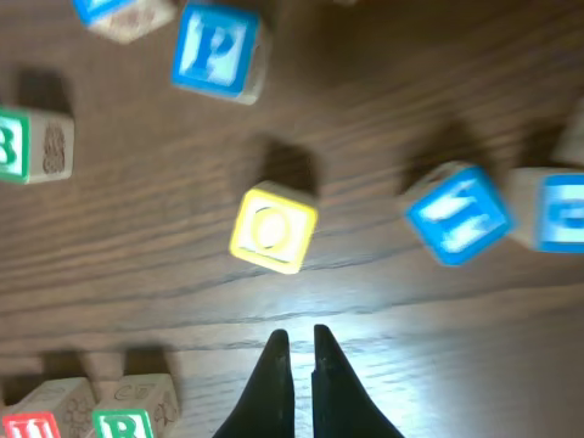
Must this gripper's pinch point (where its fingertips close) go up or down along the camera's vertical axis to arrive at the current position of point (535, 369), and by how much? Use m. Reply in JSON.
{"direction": "down", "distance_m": 0.039}

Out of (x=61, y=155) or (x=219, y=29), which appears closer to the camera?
(x=219, y=29)

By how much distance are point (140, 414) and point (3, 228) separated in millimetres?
127

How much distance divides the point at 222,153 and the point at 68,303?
124 millimetres

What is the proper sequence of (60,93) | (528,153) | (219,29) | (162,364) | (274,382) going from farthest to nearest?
(162,364) > (60,93) > (528,153) > (219,29) > (274,382)

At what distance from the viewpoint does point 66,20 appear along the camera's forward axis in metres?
0.189

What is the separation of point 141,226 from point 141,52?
86mm

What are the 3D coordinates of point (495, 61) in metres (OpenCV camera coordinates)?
(0.088, -0.068, 0.169)

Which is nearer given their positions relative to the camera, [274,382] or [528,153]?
[274,382]

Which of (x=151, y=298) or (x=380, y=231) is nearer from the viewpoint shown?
(x=380, y=231)

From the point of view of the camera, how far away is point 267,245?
16.6 centimetres

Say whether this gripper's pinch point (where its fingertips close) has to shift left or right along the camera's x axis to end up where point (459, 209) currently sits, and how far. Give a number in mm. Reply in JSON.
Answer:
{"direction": "right", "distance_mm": 65}

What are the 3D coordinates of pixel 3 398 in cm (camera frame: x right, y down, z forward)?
(-17.6, 11.0, 23.8)

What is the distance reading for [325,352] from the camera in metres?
0.079

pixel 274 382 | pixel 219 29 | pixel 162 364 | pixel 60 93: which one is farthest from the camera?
pixel 162 364

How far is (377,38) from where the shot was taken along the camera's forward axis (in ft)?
0.567

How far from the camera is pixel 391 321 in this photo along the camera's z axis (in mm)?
198

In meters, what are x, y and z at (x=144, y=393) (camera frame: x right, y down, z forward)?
(-0.077, 0.091, 0.204)

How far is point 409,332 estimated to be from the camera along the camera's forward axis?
198mm

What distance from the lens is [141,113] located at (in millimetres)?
193

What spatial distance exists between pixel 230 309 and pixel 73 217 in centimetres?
9.7

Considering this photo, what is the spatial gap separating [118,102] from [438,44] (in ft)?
0.499

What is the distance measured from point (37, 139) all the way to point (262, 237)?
111 mm

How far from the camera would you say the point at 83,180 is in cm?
20.4

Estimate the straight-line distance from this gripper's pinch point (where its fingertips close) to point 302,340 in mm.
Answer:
115

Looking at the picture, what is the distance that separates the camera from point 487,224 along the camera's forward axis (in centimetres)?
15.2

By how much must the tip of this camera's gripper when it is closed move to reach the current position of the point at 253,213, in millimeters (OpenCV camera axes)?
(-15, -37, 69)
